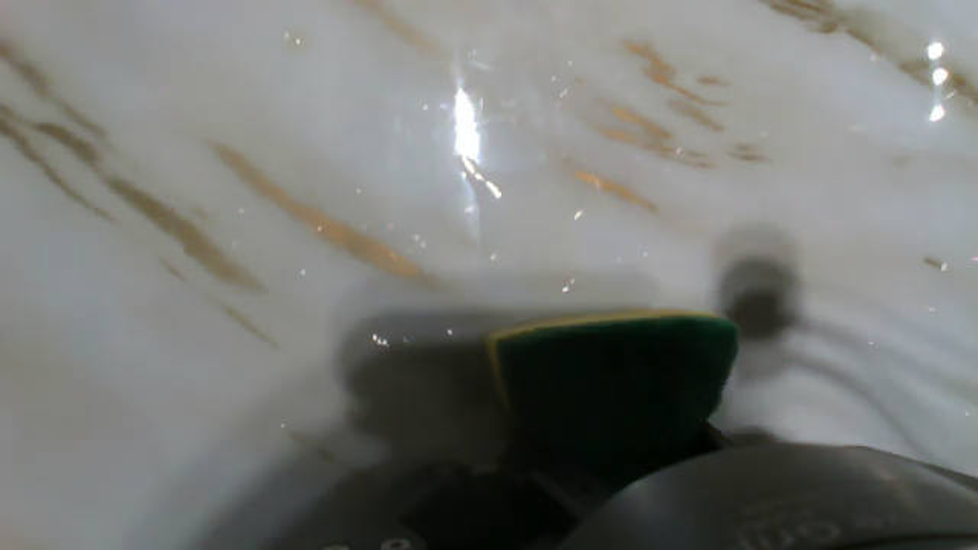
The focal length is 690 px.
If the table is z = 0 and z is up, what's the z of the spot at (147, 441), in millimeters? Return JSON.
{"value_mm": 0}
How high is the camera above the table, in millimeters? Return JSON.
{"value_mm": 205}
